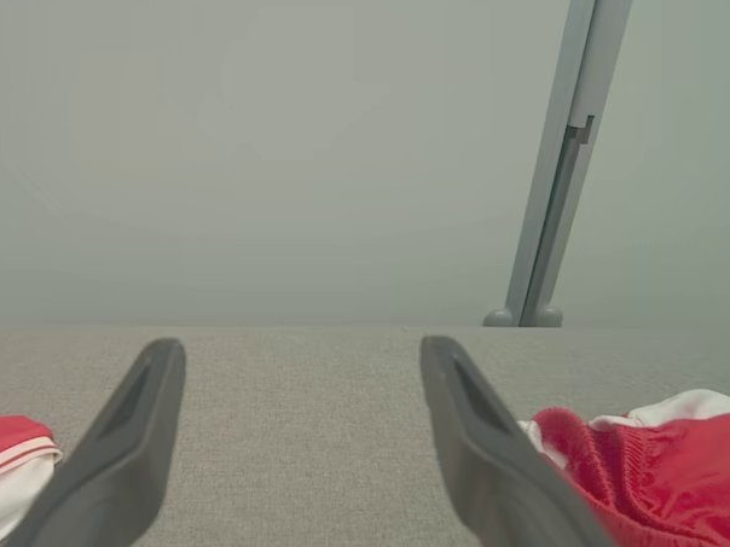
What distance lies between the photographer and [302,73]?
68.0 cm

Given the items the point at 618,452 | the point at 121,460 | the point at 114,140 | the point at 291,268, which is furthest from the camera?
the point at 291,268

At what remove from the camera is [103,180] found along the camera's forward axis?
2.259ft

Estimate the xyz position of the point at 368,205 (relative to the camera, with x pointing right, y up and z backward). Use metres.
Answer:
(0.002, 0.085, -0.757)

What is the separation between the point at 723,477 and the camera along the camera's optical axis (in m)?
0.302

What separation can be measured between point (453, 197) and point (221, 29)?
34.0cm

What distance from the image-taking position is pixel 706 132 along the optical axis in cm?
79.0

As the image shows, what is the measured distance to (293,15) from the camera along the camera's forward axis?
2.149 feet

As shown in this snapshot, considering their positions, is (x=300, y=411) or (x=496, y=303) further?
(x=496, y=303)

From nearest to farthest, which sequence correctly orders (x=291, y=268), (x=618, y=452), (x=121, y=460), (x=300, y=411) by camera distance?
(x=121, y=460) → (x=618, y=452) → (x=300, y=411) → (x=291, y=268)

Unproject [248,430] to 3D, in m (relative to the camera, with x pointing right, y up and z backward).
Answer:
(-0.074, -0.100, -0.365)

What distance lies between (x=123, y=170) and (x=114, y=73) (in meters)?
0.109

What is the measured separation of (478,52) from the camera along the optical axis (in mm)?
705

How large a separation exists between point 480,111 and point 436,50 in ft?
0.296

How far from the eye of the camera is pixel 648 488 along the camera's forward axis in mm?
305

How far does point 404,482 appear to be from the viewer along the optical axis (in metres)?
0.332

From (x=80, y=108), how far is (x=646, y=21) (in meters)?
0.657

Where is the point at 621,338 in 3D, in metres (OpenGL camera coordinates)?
(0.221, -0.057, -0.530)

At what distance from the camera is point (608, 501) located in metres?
0.276

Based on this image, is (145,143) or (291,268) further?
(291,268)

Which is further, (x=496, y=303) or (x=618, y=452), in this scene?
(x=496, y=303)

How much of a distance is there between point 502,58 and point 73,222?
1.791ft

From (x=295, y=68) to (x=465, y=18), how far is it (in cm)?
19.7
